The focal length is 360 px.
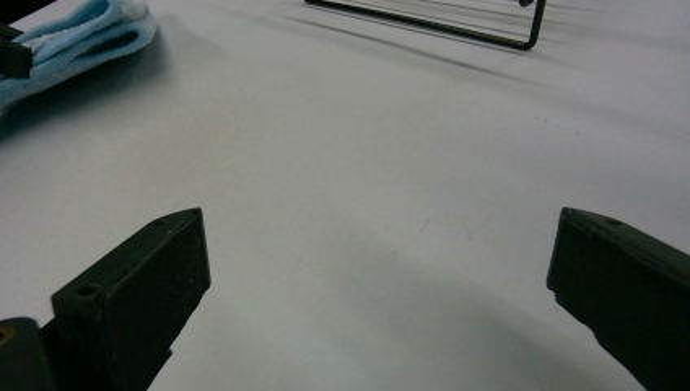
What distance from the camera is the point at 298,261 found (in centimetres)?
15.7

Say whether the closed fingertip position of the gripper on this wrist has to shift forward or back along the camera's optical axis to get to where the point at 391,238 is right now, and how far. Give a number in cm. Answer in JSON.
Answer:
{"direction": "forward", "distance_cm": 4.0}

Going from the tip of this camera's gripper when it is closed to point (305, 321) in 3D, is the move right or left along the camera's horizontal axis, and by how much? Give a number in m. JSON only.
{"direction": "left", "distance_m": 0.024}

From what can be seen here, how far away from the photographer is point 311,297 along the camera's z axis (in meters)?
0.145

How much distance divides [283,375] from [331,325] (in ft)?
0.080

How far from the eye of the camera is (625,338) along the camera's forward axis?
0.232ft

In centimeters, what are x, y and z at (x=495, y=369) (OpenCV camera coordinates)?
(5.0, 5.7, 11.5)

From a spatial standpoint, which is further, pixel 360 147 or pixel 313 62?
pixel 313 62

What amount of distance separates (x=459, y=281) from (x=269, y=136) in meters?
0.137

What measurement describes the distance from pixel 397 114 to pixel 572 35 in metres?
0.114

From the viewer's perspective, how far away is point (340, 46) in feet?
0.835

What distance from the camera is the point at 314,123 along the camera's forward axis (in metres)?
0.210

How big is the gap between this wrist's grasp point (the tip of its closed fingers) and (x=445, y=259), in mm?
47

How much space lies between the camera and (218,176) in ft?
0.661

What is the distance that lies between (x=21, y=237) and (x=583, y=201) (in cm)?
29.8

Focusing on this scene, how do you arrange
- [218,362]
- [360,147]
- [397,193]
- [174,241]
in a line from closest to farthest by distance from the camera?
1. [174,241]
2. [218,362]
3. [397,193]
4. [360,147]

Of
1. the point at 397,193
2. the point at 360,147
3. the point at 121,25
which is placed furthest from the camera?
the point at 121,25

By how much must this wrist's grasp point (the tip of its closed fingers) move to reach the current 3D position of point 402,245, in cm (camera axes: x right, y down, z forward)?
(1.6, 1.5, 3.7)

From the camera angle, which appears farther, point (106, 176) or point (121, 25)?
point (121, 25)

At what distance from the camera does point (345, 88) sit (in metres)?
0.223

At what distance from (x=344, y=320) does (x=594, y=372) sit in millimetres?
83

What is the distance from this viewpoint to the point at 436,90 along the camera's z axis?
203mm

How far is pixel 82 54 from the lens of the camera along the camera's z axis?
254 millimetres

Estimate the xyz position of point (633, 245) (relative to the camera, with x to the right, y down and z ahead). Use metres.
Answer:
(0.057, 0.010, 0.069)

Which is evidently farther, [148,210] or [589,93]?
[148,210]

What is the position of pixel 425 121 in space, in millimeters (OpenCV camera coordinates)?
(44, -40, 190)

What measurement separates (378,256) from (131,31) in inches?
9.97
